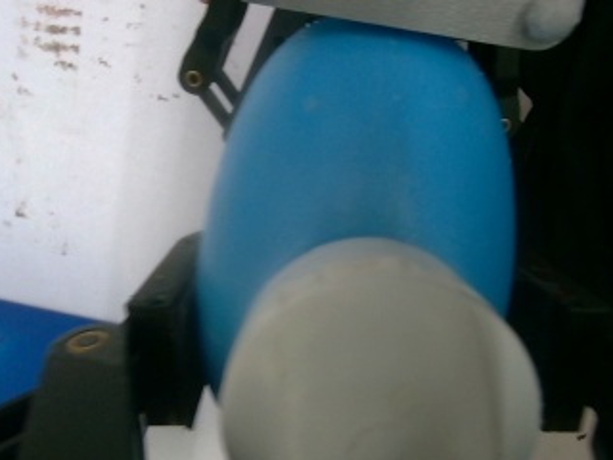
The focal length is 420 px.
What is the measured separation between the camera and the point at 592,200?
1.118ft

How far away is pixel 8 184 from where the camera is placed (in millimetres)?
306

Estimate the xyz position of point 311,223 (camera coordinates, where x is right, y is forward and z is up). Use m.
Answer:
(0.001, 0.067, 0.001)

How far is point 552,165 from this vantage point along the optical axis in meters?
0.36

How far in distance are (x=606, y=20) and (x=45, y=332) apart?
0.49 meters

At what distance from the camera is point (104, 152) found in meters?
0.30

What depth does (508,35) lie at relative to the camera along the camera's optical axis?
0.08 m

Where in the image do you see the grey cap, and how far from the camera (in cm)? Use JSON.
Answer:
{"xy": [376, 353], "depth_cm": 5.3}

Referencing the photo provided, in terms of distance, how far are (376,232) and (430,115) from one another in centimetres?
2.1

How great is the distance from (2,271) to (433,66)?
36.6 cm

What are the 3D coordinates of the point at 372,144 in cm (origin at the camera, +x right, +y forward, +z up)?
(1.1, 6.7, 1.4)

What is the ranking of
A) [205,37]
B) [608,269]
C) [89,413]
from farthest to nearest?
[608,269], [205,37], [89,413]

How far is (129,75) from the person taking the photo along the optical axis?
0.28 meters

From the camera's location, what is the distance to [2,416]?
6.1cm

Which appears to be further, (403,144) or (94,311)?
(94,311)

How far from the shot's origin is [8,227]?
0.32 m

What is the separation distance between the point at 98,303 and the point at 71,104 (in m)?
0.15

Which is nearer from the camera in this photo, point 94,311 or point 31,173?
point 31,173
